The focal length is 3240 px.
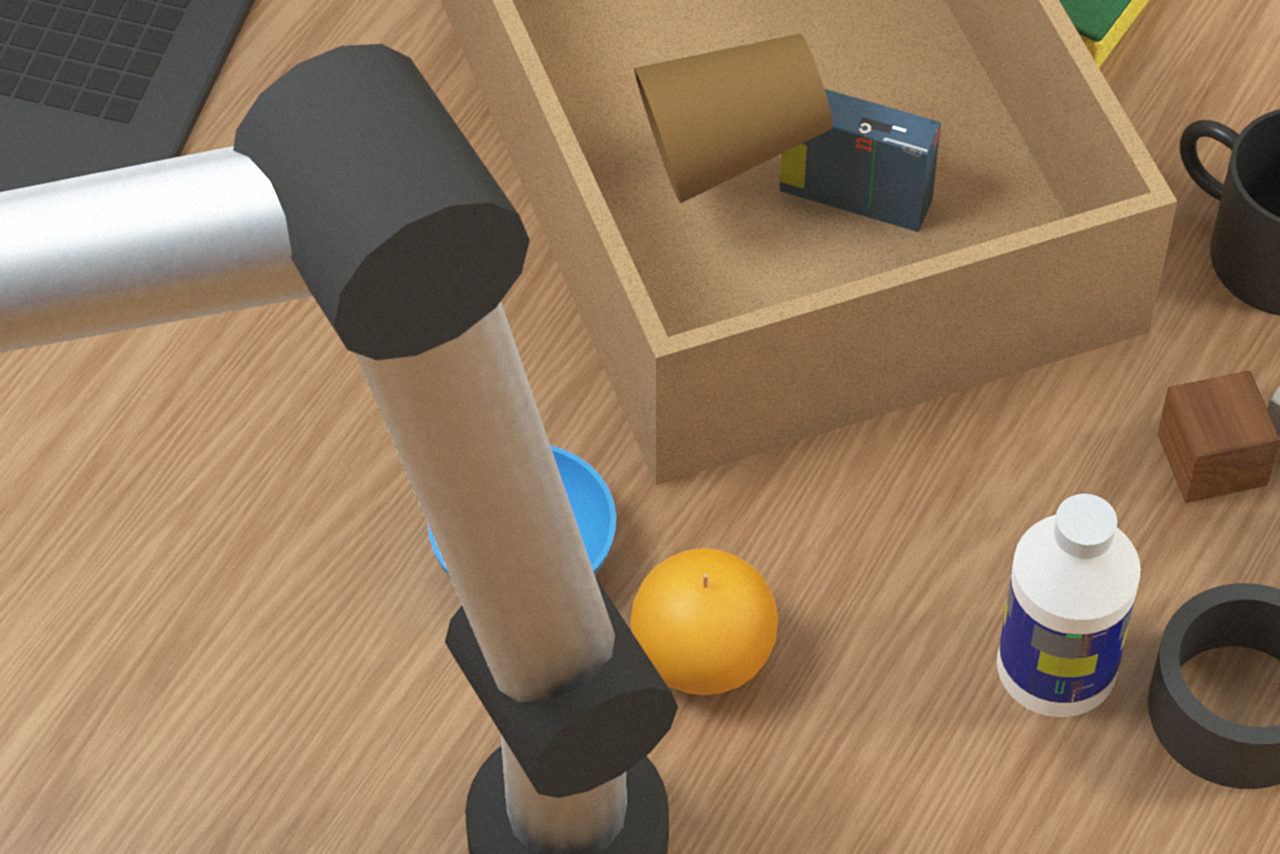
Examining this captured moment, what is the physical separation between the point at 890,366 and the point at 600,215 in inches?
7.14

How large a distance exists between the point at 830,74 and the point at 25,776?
0.65m

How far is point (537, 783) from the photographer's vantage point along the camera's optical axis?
1500 mm

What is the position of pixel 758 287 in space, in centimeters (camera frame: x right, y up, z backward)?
(6.8, 8.0, -186.3)

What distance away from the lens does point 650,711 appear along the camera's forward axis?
150.5 centimetres

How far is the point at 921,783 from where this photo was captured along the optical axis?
1.68m

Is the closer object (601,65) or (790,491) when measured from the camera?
(790,491)

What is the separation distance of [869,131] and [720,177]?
0.10 m

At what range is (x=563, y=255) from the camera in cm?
185.2

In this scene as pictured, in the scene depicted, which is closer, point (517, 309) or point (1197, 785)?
point (1197, 785)

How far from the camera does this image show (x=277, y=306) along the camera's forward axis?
1860 millimetres

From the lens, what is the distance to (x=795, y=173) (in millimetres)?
1883

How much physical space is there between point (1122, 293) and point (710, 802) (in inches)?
14.83

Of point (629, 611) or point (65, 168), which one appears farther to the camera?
point (65, 168)

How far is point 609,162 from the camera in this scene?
191.6 centimetres

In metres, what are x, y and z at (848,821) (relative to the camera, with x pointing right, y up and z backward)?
(0.108, -0.203, -1.671)

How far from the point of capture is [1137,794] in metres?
1.68
